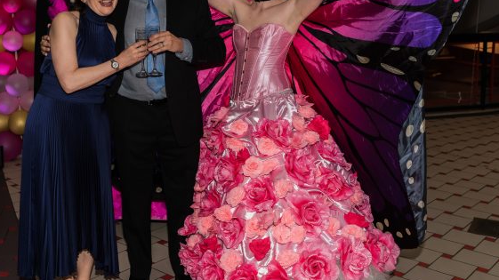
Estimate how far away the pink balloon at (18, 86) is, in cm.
490.2
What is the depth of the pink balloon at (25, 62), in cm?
498.6
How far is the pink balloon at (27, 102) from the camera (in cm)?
495.7
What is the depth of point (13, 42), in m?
4.828
